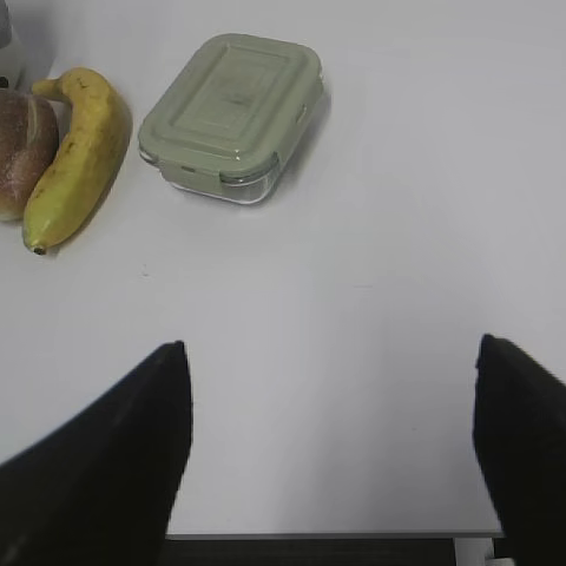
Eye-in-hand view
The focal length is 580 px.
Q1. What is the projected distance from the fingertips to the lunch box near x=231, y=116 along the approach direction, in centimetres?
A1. 31.1 cm

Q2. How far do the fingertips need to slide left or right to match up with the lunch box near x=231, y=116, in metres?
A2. 0.064 m to the left

